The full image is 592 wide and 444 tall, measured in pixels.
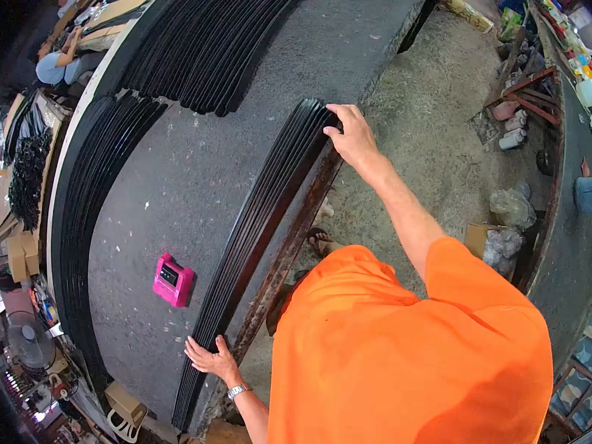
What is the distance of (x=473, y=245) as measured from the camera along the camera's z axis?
1.072 m

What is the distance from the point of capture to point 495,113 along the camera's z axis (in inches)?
41.10

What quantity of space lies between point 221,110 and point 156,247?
0.385m

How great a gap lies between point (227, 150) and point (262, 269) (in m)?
0.279

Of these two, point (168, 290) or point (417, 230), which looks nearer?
point (417, 230)

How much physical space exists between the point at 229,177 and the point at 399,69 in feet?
4.531

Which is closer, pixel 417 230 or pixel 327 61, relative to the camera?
pixel 417 230

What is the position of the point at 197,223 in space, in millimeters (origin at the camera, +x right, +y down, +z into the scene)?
(-231, 3, 501)

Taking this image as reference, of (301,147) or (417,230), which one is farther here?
(301,147)

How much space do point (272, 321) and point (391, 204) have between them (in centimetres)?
48.3

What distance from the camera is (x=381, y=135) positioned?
120.4 centimetres

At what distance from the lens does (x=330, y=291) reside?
15.46 inches

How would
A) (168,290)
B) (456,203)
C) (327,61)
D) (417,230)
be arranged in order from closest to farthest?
(417,230)
(327,61)
(168,290)
(456,203)

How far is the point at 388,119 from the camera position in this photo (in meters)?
1.190

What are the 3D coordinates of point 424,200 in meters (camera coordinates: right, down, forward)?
(0.761, -0.134, 1.205)

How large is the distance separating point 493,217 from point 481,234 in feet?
0.981

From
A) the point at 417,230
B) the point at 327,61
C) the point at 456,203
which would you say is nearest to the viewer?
the point at 417,230

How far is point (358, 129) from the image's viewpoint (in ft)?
1.194

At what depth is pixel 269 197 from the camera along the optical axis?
452mm

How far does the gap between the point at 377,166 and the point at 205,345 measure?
1.846 feet

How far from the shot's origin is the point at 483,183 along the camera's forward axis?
3.697ft

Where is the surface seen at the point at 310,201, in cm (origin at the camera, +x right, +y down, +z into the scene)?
(3.0, -4.3, 47.9)

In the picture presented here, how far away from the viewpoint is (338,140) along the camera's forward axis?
39.0cm
